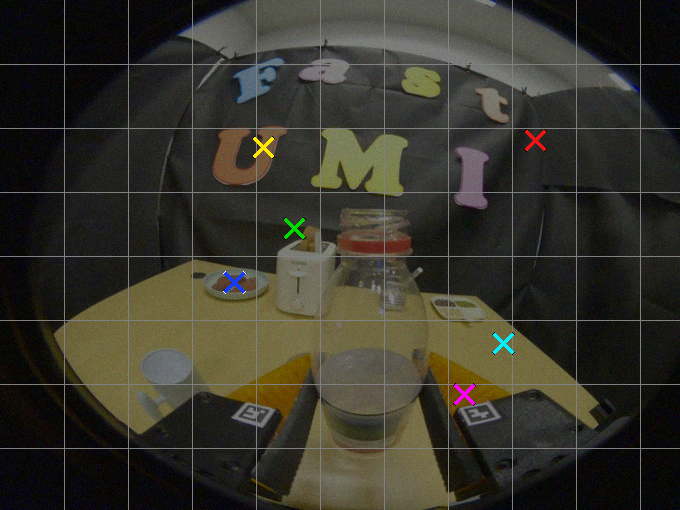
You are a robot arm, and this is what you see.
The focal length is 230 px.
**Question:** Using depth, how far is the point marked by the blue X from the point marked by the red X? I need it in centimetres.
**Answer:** 144.5 cm

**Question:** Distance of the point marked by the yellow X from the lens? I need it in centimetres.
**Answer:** 81.6 cm

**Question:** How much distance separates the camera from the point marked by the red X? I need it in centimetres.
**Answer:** 68.2 cm

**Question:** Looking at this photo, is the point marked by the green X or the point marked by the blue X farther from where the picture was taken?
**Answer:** the point marked by the green X

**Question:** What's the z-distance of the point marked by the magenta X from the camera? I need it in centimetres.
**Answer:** 7.6 cm

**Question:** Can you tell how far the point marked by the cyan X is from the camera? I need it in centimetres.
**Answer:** 40.8 cm

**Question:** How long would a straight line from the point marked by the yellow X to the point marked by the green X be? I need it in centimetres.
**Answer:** 42.0 cm

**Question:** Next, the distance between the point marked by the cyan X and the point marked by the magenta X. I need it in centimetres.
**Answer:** 49.3 cm

